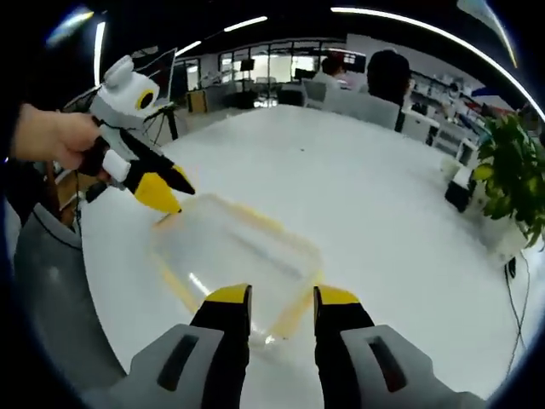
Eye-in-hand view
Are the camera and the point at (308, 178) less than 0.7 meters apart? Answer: yes
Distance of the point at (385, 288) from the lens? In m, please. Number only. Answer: 0.187
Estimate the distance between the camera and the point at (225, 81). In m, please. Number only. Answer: 4.380
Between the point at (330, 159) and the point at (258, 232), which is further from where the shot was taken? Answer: point at (330, 159)
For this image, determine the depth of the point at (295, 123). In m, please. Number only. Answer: 0.672
